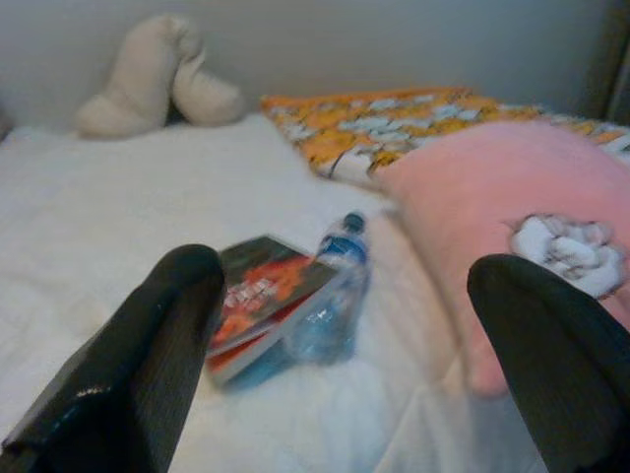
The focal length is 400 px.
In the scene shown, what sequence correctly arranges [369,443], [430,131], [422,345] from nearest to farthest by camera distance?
[369,443]
[422,345]
[430,131]

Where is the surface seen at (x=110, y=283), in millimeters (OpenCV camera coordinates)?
(-254, 54, 486)

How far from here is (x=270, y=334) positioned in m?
0.333

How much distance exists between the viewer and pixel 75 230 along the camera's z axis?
0.620 meters

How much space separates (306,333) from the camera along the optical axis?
0.368 meters

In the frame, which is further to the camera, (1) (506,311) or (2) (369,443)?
(2) (369,443)

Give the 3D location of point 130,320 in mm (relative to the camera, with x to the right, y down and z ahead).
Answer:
(-32, 14, 67)

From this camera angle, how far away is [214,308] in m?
0.098

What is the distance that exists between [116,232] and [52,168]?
1.376ft

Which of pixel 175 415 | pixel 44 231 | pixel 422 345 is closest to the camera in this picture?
pixel 175 415

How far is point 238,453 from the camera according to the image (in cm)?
29.8

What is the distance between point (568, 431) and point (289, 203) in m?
0.629

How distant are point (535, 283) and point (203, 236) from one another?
0.546 m

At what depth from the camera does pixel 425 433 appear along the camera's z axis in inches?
12.72

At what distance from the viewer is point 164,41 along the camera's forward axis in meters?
1.080

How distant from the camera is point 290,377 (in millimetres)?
352

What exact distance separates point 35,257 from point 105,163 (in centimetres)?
41.3

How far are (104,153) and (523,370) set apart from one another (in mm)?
1058

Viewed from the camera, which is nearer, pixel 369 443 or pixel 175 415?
pixel 175 415

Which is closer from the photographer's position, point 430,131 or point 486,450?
point 486,450

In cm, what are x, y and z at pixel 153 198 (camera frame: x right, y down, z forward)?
(-29.7, -7.3, 71.7)

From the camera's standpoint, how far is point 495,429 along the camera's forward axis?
333 mm
